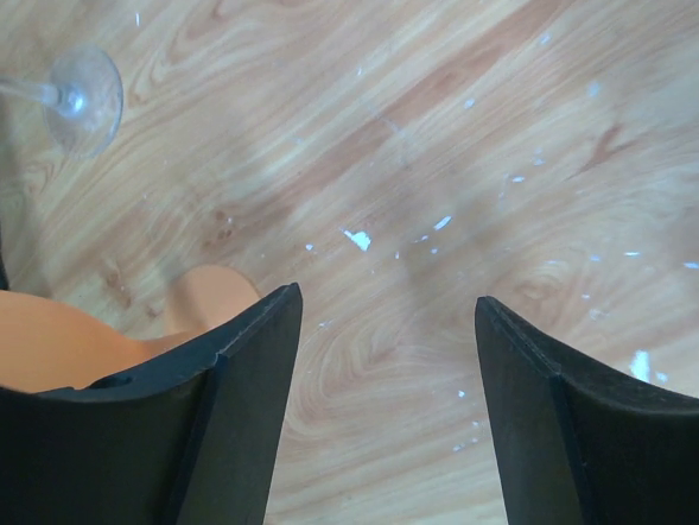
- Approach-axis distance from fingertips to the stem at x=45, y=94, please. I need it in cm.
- 15.4 centimeters
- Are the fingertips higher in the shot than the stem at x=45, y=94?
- no
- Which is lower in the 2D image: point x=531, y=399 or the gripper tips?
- point x=531, y=399
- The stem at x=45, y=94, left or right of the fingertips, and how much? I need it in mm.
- left by 204 millimeters
